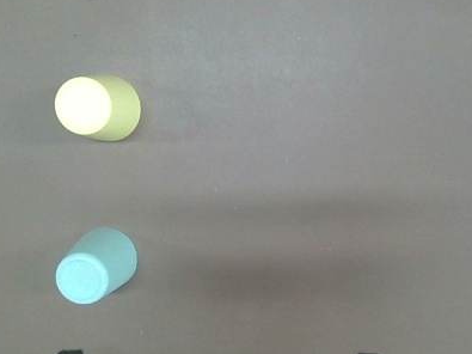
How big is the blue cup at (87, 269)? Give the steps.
Actual span: about 9.8 cm
Edge pixels: (59, 289), (130, 241)
Span in pixels = sqrt((130 - 59)^2 + (289 - 241)^2) = 86 px
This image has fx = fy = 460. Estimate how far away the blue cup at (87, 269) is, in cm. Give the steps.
Distance from the camera = focal length * actual span / span in pixels = 460 * 9.8 / 86 = 52.4 cm
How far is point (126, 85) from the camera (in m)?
0.521
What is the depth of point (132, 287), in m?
0.572
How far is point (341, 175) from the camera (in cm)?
55.0
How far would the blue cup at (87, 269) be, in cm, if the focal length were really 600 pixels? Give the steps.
Distance from the camera = focal length * actual span / span in pixels = 600 * 9.8 / 86 = 68.4 cm
